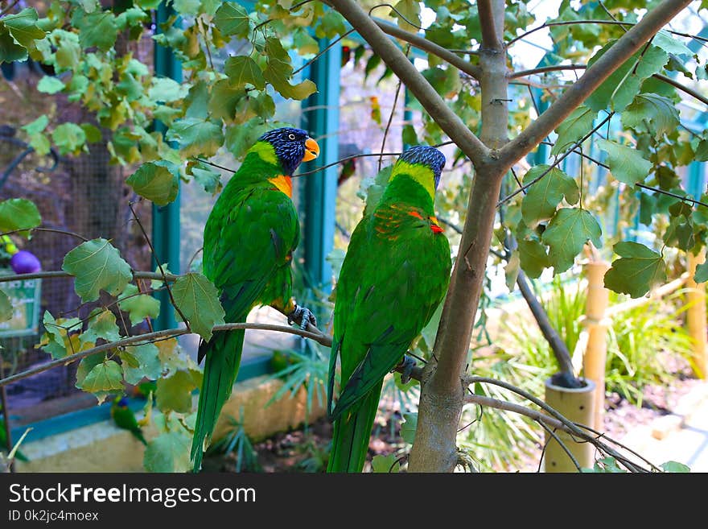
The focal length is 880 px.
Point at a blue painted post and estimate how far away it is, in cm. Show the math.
Pixel: (169, 211)
Opposite edges: (164, 6), (166, 327)
Span in pixels = √((166 - 164)² + (327 - 6)²) = 321 px
Physical span ≈ 115.8 cm
Distance = focal length × physical span / span in pixels = 880 × 115.8 / 321 = 317.5 cm
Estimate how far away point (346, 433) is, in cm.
175.1
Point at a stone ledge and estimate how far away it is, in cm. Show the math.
Pixel: (131, 450)
Opposite edges: (15, 464), (314, 399)
Span in pixels = √((314 - 15)² + (464 - 399)²) = 306 px
Physical span ≈ 107.7 cm
Distance = focal length × physical span / span in pixels = 880 × 107.7 / 306 = 309.7 cm
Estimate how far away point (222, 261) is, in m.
1.90
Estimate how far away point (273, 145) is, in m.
2.01
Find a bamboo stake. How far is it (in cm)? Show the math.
Pixel: (597, 335)
Opposite edges: (595, 261), (597, 428)
Span in pixels = √((597 - 595)² + (428 - 261)²) = 167 px
Physical span ≈ 63.1 cm
Distance = focal length × physical span / span in pixels = 880 × 63.1 / 167 = 332.5 cm
